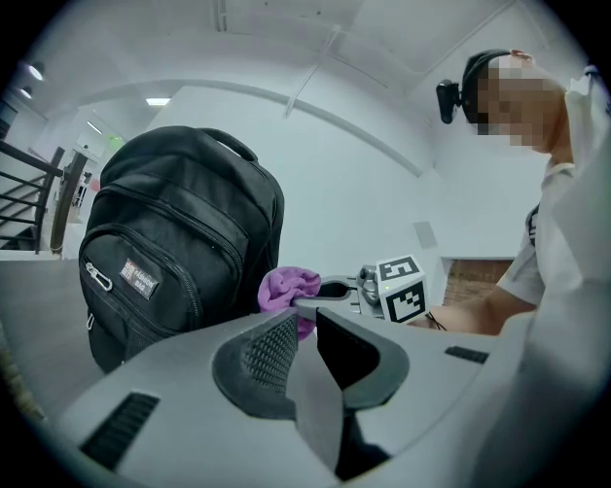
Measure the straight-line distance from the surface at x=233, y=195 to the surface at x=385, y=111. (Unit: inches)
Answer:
66.2 inches
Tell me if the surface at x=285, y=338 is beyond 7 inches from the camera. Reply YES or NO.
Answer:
NO
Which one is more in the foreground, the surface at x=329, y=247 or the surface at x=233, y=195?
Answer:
The surface at x=233, y=195
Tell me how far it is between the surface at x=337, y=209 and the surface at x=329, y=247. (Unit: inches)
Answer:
9.5 inches
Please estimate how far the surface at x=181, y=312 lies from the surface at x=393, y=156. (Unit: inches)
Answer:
58.4 inches
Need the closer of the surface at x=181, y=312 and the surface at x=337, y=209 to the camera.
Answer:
The surface at x=181, y=312
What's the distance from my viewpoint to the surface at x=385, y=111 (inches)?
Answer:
38.5 inches
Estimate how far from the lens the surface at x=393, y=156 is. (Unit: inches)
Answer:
39.7 inches
